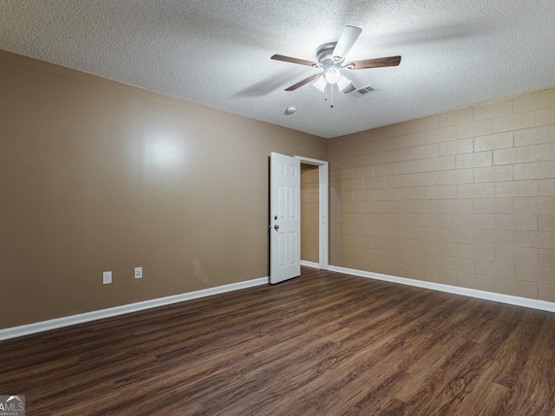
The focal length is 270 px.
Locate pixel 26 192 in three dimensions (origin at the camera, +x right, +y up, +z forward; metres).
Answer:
(-2.42, 0.15, 2.56)

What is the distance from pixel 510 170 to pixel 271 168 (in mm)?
3243

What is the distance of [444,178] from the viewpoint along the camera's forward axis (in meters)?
4.07

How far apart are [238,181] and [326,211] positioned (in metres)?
2.14

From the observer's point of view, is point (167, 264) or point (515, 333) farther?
point (167, 264)

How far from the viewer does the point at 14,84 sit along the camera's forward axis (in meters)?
2.52

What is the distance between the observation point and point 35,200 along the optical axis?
260cm

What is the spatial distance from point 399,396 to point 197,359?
149cm

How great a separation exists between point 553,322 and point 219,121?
4657mm

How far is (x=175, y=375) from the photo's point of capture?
6.36 ft

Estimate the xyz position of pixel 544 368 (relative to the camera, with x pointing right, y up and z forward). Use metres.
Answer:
(2.01, -1.21, 2.05)

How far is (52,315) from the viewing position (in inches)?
104

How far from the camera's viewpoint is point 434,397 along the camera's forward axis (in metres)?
1.75

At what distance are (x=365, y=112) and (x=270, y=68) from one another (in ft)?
6.14

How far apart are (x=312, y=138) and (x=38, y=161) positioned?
4139 millimetres

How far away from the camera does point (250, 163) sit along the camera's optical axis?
169 inches

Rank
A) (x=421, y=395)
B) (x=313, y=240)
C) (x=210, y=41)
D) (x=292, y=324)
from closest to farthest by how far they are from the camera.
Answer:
(x=421, y=395), (x=210, y=41), (x=292, y=324), (x=313, y=240)

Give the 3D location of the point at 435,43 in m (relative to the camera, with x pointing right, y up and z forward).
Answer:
(1.40, 1.46, 2.40)

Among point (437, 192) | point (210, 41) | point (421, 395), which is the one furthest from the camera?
point (437, 192)

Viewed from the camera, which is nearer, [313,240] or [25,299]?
[25,299]

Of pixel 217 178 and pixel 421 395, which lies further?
pixel 217 178

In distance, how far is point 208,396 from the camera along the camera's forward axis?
1729mm

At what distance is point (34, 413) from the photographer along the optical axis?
5.08ft
